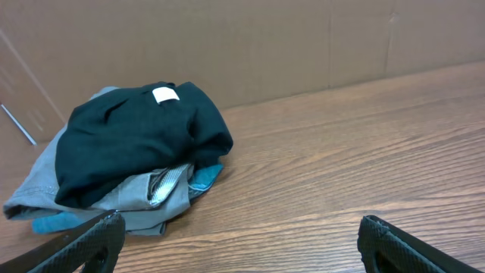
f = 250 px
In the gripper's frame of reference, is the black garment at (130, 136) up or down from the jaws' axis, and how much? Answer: Down by 5.8 centimeters.
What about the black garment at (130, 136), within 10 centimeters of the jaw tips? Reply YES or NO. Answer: NO.
